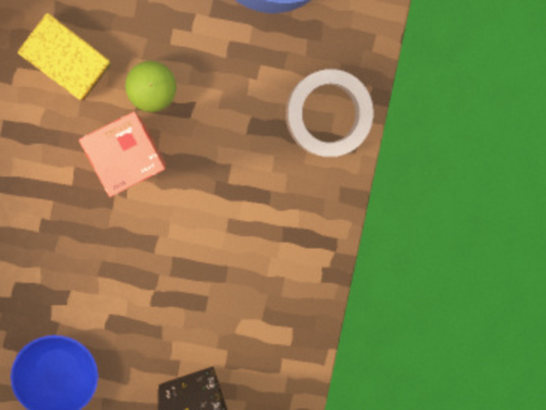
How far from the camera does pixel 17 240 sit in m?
1.00

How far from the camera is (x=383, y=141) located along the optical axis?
5.547ft

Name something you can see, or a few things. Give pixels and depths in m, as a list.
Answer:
- box (123, 153): 0.793 m

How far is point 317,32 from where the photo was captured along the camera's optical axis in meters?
1.03

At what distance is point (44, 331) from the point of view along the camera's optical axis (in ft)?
3.34

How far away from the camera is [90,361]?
100.6 centimetres

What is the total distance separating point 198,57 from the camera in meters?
1.01

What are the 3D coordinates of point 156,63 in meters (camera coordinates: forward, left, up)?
(0.967, 0.142, 0.172)

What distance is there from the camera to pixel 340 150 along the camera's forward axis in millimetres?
1026

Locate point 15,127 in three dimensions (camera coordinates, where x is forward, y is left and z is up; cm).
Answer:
(99.3, 32.2, 9.6)

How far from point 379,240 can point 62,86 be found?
0.92 m

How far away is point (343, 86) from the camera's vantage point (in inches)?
40.12
